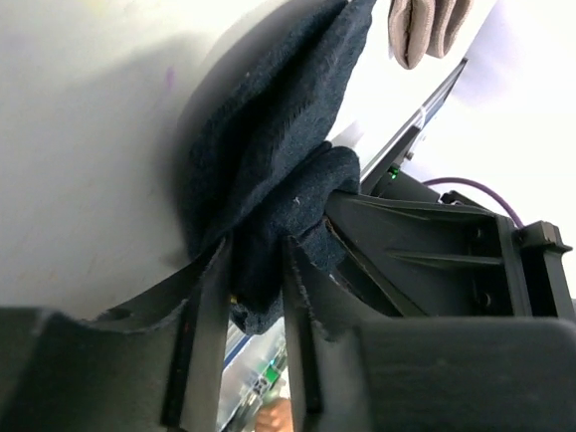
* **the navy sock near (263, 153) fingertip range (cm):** 5.2
